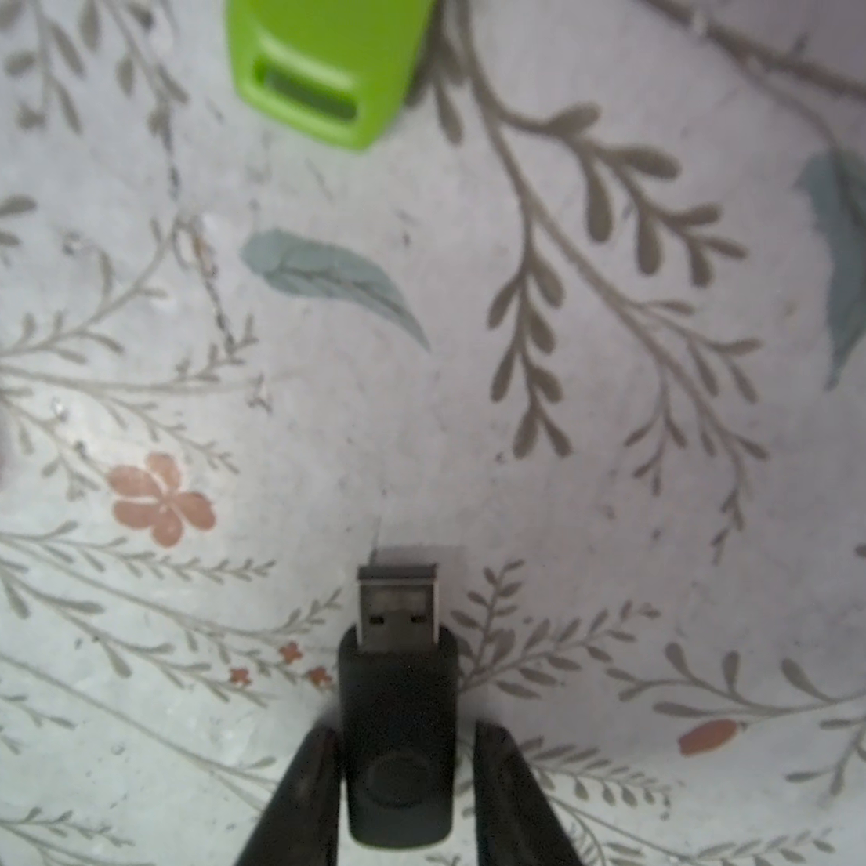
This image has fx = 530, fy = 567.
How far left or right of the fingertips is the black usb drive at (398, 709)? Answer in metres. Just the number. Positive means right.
-0.002

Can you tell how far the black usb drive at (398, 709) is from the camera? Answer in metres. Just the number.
0.085

